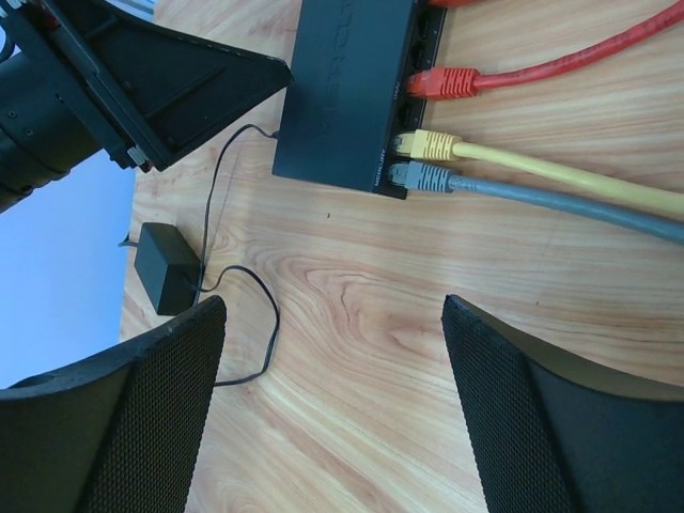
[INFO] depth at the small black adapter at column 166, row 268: 390 millimeters
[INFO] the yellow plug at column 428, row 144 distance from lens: 189 millimeters
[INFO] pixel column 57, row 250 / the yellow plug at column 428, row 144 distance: 637 millimeters
